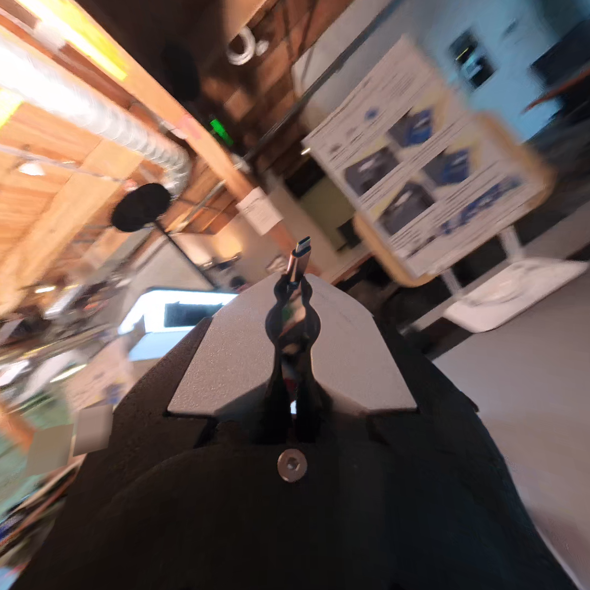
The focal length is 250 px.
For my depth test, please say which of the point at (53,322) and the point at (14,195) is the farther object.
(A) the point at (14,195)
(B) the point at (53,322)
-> B
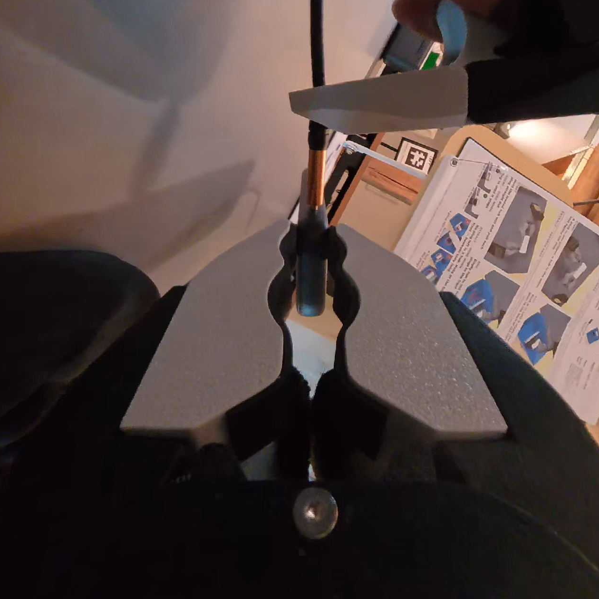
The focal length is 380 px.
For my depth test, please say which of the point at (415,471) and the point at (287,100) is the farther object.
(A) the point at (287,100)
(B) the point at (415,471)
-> A
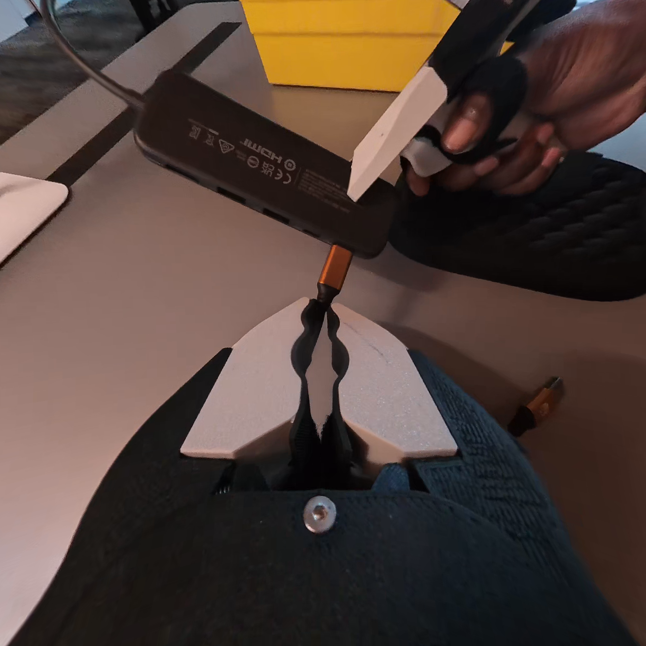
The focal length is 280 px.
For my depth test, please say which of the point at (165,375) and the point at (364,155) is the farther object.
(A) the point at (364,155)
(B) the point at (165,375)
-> B
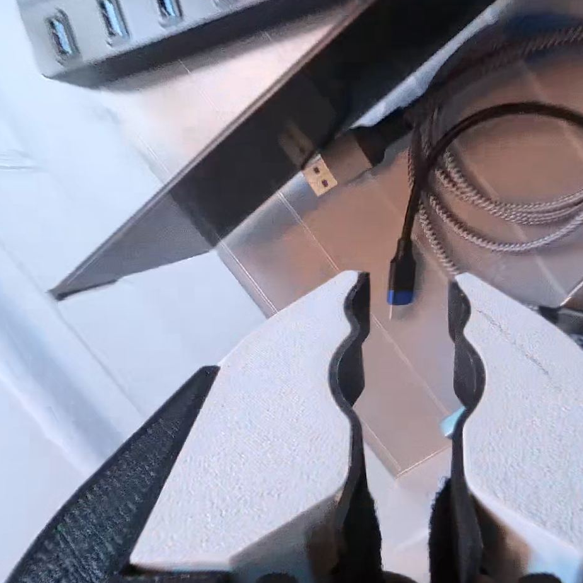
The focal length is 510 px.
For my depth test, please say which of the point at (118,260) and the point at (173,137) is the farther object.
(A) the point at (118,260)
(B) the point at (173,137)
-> B
